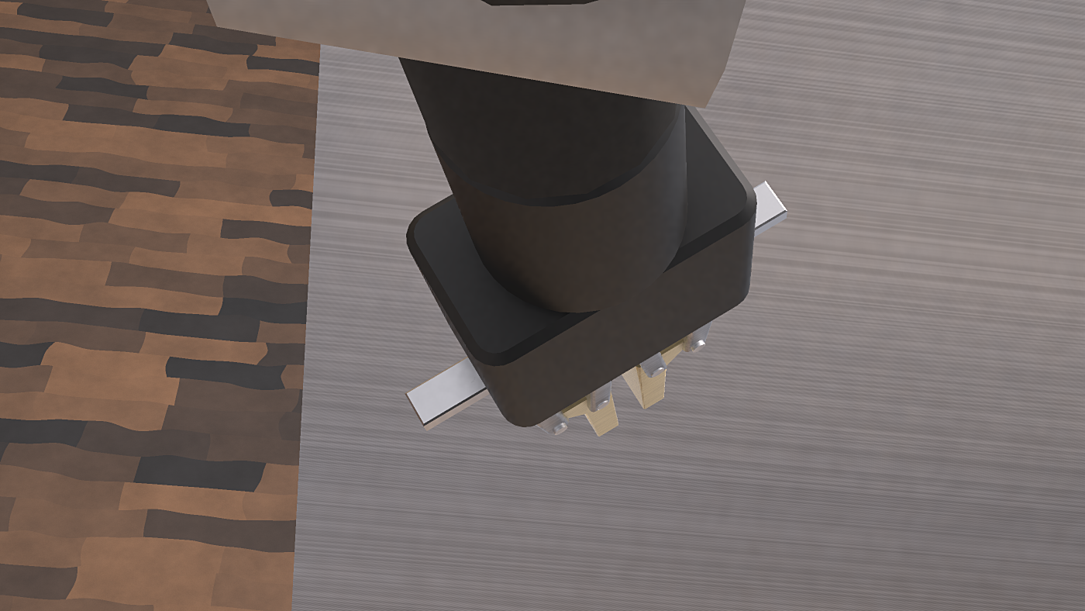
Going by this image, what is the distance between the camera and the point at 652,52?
187 mm

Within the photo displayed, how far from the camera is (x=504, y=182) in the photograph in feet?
0.836

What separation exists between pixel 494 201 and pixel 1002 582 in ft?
2.201

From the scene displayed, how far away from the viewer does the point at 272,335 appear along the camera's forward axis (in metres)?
1.848

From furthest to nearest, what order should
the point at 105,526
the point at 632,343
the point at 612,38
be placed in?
the point at 105,526 > the point at 632,343 > the point at 612,38

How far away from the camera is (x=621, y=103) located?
0.233 metres

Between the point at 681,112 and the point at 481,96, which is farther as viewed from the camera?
the point at 681,112

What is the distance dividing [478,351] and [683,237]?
5.5cm

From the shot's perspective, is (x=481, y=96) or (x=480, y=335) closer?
(x=481, y=96)

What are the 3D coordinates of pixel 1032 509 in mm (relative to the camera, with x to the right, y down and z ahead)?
(283, 118, 800)

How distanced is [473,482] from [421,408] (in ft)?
1.320

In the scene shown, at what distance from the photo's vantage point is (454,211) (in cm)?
33.2

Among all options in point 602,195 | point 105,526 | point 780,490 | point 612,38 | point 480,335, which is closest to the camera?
point 612,38

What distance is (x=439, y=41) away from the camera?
0.633ft

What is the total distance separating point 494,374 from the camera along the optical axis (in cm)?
32.7

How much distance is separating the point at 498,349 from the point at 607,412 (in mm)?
135

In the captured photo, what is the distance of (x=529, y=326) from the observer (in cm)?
32.0

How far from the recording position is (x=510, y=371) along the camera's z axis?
0.325 m

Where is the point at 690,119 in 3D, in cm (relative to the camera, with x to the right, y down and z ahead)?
(3.6, -4.5, 33.3)

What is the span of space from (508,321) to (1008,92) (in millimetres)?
388

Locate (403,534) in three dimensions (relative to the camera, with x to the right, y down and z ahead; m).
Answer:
(-0.080, 0.132, 0.800)

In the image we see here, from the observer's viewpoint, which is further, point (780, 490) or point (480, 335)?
point (780, 490)
